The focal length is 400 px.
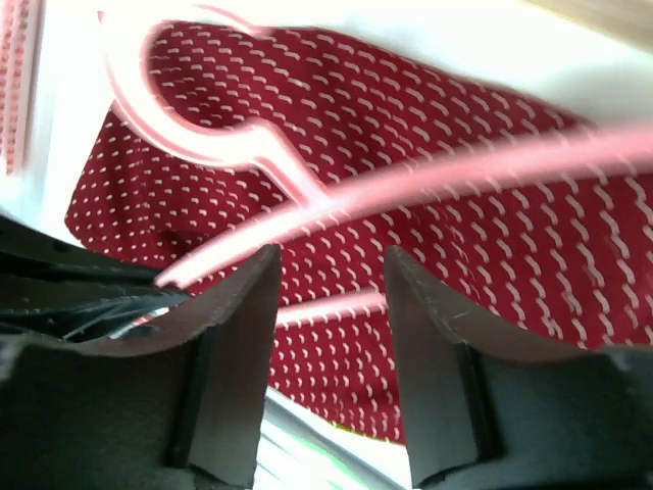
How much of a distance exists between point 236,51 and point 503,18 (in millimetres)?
192

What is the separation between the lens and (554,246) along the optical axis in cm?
23.3

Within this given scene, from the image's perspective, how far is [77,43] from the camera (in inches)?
15.07

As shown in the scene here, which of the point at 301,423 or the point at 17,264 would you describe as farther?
the point at 301,423

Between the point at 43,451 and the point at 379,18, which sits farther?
the point at 379,18

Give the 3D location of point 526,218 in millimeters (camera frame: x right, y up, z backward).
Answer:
(121, 20, -237)

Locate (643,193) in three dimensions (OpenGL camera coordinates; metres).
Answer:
(0.174, 0.032, -0.214)

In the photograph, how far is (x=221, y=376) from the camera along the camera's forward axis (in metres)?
0.082

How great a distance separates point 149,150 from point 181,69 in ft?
0.253

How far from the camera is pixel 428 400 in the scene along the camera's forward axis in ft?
0.292

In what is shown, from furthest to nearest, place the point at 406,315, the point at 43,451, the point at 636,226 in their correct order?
the point at 636,226 > the point at 406,315 > the point at 43,451

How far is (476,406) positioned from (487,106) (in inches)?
8.97

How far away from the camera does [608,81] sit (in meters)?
0.206

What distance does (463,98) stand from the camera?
248mm

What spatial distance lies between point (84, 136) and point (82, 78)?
2.23 inches

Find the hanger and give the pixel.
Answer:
[205, 143]

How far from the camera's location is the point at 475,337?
0.235ft

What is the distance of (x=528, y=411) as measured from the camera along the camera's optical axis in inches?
1.93
